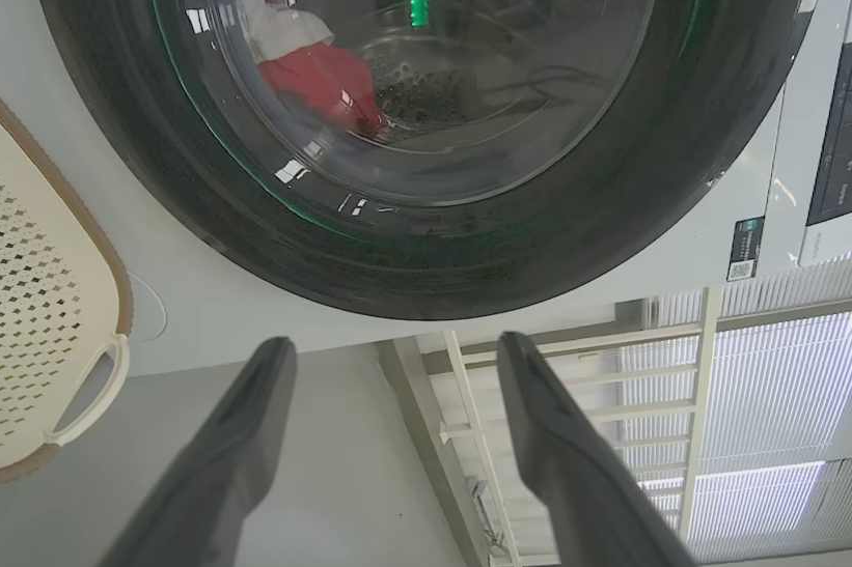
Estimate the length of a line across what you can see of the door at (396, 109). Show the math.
Actual size: about 46.7 cm
Endpoints: (88, 109), (768, 109)
Apparent size = 768 - 88 = 680 px
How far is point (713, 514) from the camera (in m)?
2.66
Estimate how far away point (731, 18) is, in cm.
30.6
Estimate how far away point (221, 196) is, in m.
0.40
